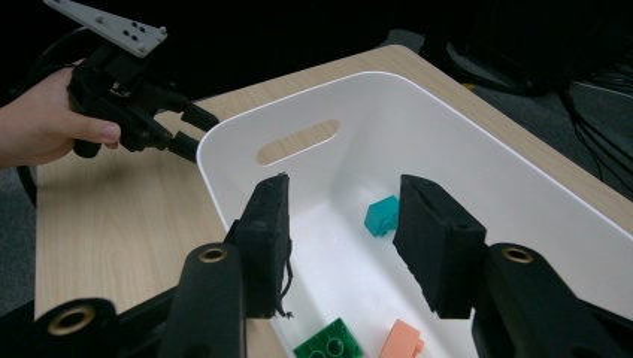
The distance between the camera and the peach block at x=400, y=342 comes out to 238 mm.
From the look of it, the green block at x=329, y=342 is 249 mm from the camera.
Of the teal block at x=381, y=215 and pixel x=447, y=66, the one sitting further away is pixel x=447, y=66.
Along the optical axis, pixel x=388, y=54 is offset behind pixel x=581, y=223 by 390 mm.
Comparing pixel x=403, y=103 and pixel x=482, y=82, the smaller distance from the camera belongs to pixel x=403, y=103.
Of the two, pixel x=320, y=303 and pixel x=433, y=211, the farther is pixel x=320, y=303.
